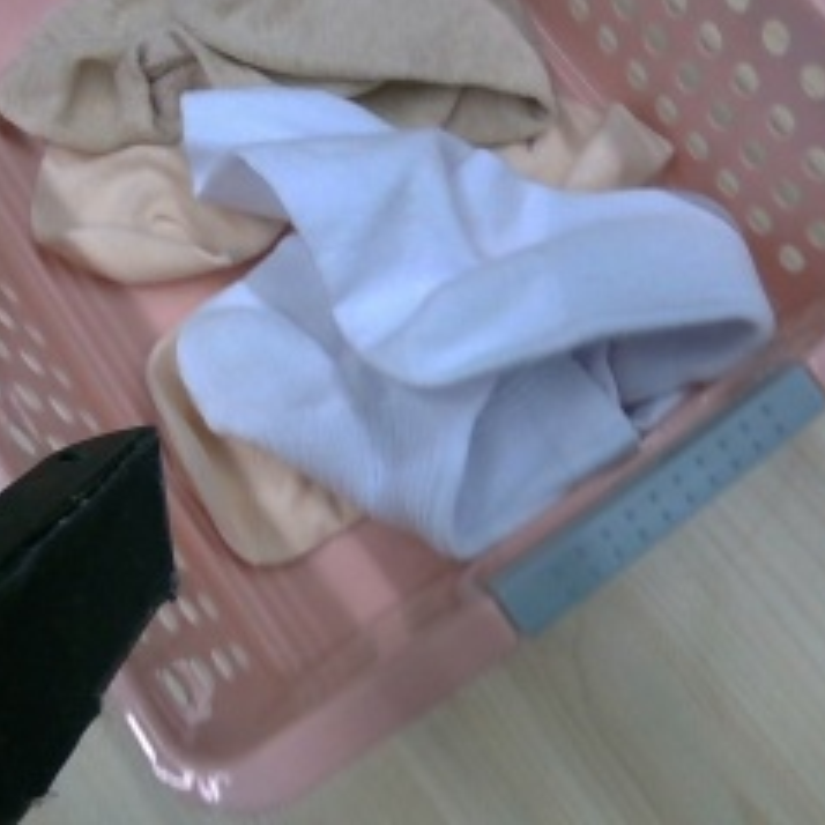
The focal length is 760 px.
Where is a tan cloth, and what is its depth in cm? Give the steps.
Location: (428, 53)
Endpoints: (5, 72), (545, 72)
Size in pixels = 545 - 5 = 540 px
Physical size ≈ 16.8 cm
Distance from the camera = focal length × physical size / size in pixels = 760 × 16.8 / 540 = 23.6 cm
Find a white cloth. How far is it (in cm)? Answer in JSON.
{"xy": [476, 310], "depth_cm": 18.4}
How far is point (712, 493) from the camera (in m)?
0.147
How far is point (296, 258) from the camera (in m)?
0.217
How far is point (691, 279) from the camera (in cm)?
18.9
